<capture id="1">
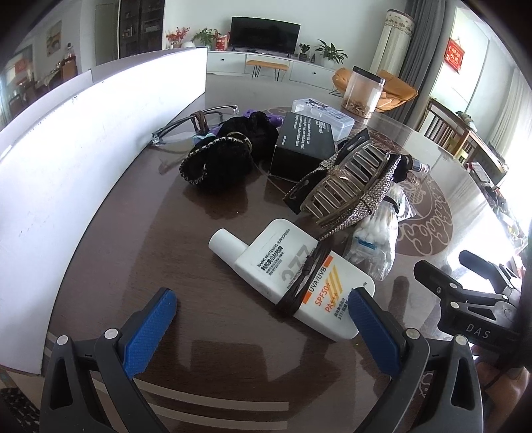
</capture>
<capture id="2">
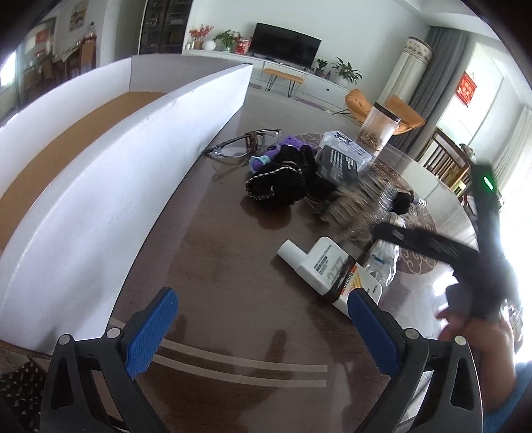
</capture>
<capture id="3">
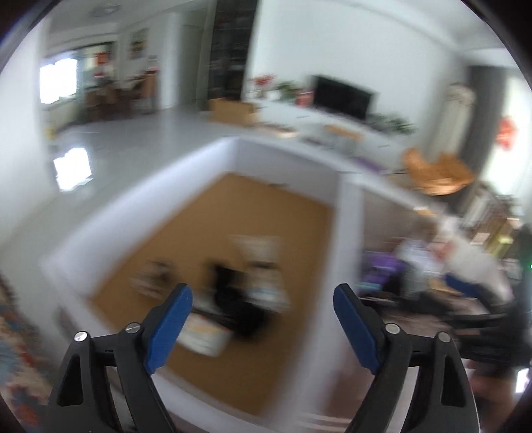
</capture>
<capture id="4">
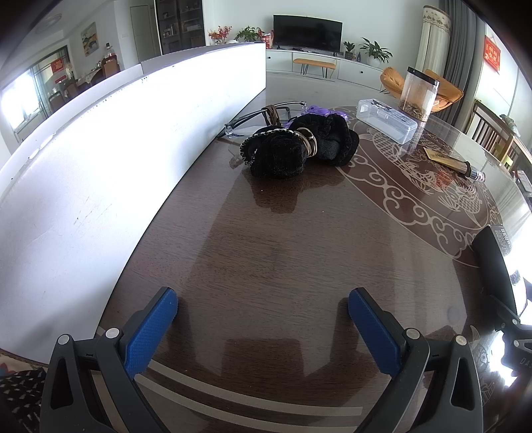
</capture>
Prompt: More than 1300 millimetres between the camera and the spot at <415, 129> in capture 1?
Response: Yes.

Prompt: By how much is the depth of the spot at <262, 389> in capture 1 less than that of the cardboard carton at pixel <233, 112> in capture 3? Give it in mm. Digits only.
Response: 2357

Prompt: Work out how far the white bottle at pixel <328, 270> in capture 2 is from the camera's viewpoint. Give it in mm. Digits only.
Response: 163

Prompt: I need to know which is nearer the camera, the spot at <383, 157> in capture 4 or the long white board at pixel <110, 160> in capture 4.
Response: long white board at pixel <110, 160> in capture 4

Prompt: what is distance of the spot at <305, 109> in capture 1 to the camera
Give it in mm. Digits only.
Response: 273

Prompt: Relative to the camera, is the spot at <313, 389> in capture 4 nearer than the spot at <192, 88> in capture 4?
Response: Yes.

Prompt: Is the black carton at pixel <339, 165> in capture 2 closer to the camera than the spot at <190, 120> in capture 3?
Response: Yes.

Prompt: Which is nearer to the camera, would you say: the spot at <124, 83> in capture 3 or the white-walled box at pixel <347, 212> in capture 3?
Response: white-walled box at pixel <347, 212> in capture 3

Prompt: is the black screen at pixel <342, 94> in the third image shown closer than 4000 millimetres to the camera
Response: Yes.

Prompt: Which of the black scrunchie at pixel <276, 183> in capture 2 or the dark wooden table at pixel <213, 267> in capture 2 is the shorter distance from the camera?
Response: dark wooden table

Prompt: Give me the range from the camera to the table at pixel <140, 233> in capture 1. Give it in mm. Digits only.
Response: 138

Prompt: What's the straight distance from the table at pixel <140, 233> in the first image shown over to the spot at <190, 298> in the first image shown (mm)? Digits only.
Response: 65

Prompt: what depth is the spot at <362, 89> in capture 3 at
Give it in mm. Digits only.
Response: 2038

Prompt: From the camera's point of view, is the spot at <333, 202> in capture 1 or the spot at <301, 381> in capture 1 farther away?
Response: spot at <333, 202> in capture 1

